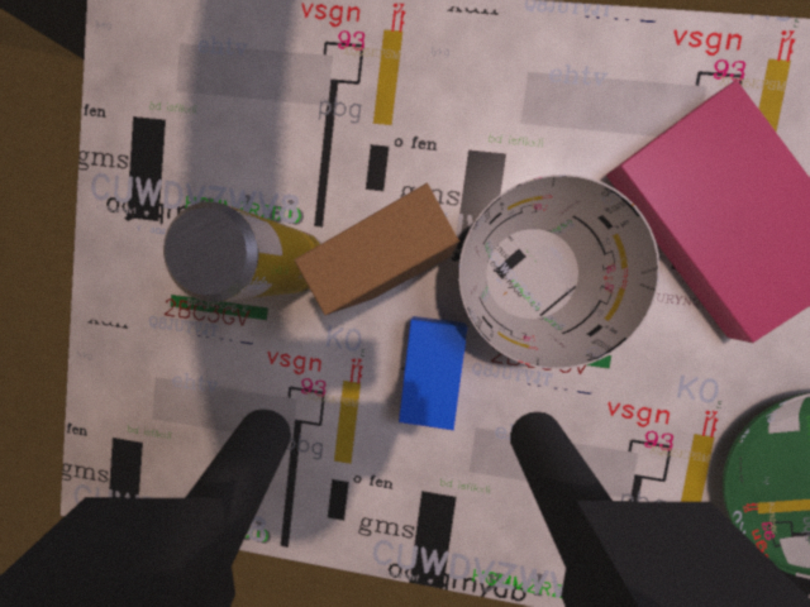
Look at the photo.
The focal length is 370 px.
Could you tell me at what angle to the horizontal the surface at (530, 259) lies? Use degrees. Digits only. 0
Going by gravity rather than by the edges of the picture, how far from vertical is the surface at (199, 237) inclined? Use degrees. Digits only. 90
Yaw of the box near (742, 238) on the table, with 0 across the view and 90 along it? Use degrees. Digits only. 53
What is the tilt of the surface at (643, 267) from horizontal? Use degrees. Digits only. 73
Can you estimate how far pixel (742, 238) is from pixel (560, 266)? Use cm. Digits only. 13
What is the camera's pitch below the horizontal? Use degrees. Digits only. 84
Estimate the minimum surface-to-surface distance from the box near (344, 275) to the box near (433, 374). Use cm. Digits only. 3
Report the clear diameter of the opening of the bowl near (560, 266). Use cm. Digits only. 12
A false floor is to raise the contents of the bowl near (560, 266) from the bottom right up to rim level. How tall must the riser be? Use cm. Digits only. 6
